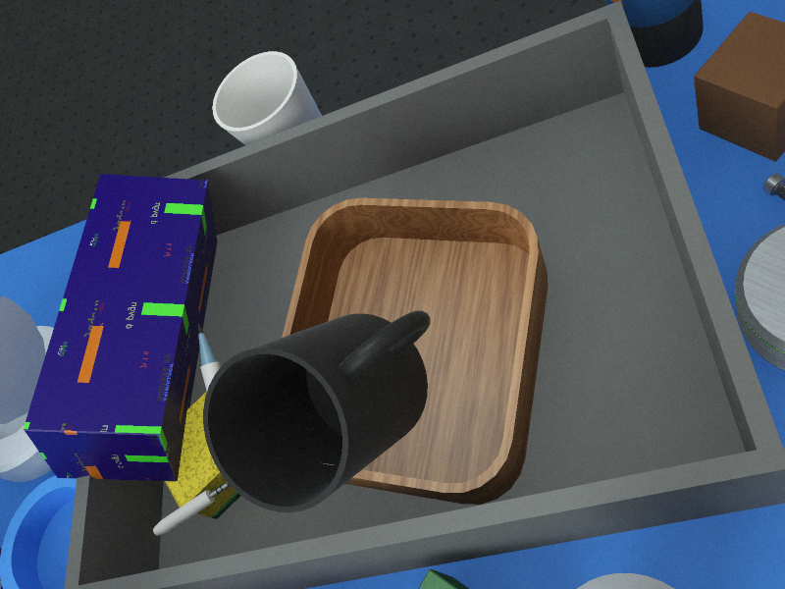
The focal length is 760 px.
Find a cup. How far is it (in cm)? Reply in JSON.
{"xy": [262, 97], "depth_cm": 61.0}
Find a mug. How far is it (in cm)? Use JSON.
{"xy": [296, 418], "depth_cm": 44.3}
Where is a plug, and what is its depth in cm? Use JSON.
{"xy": [187, 510], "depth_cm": 47.4}
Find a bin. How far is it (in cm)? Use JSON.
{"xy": [461, 341], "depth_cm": 47.2}
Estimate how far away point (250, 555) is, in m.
0.411
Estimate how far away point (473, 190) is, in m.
0.547
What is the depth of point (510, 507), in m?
0.366
